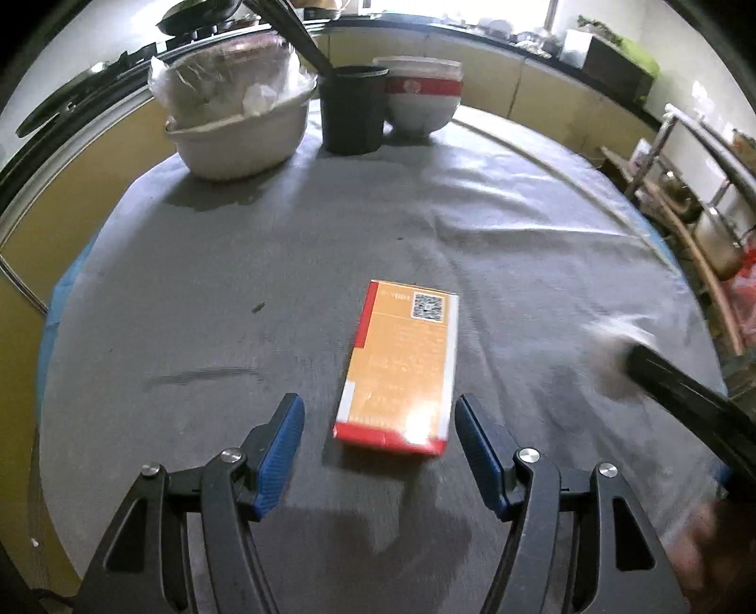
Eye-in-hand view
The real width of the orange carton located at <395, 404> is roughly 2 inches.
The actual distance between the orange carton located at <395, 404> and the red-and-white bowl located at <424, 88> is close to 13 inches.
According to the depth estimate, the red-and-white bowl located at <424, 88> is 10 inches from the camera.
